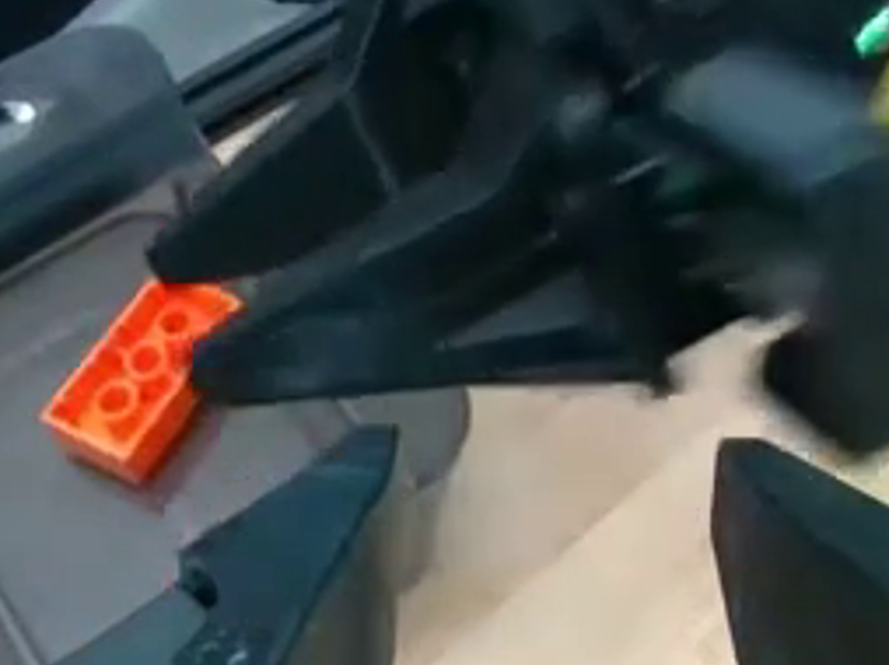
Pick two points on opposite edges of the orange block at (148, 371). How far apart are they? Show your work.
True span ≈ 3.6 cm
Edges: (105, 337), (195, 409)
Span in the image = sqrt((195 - 105)^2 + (409 - 337)^2) = 115 px
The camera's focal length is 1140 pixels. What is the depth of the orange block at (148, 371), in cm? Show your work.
Depth = focal length * true span / span in the image = 1140 * 3.6 / 115 = 35.7 cm
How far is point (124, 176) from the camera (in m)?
0.408
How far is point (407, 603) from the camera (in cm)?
34.5
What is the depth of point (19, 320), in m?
0.400
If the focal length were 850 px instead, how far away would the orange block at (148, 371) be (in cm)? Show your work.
Depth = focal length * true span / span in the image = 850 * 3.6 / 115 = 26.6 cm
